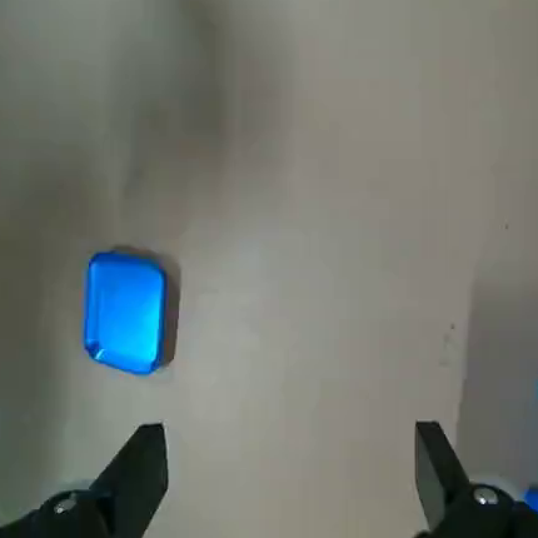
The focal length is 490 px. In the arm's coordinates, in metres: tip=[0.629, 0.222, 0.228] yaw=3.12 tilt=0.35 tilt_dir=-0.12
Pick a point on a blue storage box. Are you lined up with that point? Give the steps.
Blue storage box: at (125, 284)
Going straight down, the gripper lands at: (413, 309)
Gap right in the picture ≈ -0.264 m
Gap up in the picture ≈ 0.010 m
Picture right, in the arm's axes = (cos(yaw), sin(yaw)) = (cos(3.12), sin(3.12)) = (-1.000, 0.022)
Picture up, in the arm's axes = (-sin(yaw), cos(yaw)) = (-0.022, -1.000)
Move = gap right × picture right + gap up × picture up = -0.264 × (-1.000, 0.022) + 0.010 × (-0.022, -1.000) = (0.264, -0.016) m
New position = tip + move = (0.629, 0.222) + (0.264, -0.016) = (0.893, 0.206) m
Length of the move = √(0.264² + (-0.016)²) = 0.264 m
Lined up (within 0.02 m)? 0.264 ≥ 0.02, so no
